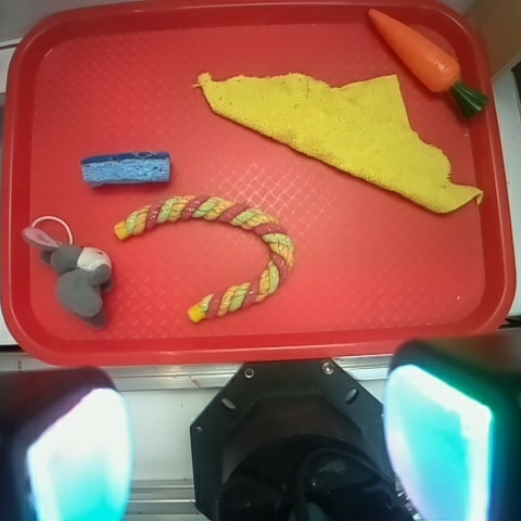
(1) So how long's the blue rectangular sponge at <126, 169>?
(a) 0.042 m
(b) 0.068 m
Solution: (b)
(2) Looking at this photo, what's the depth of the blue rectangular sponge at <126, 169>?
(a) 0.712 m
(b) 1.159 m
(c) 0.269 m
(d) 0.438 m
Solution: (c)
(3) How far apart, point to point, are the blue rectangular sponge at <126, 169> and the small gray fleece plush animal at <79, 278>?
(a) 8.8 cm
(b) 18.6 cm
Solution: (a)
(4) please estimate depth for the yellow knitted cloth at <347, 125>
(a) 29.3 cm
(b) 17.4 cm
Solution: (a)
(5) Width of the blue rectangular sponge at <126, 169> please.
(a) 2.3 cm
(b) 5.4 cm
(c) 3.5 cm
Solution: (a)
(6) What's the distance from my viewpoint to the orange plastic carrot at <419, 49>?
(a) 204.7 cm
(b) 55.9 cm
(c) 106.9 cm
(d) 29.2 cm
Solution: (d)
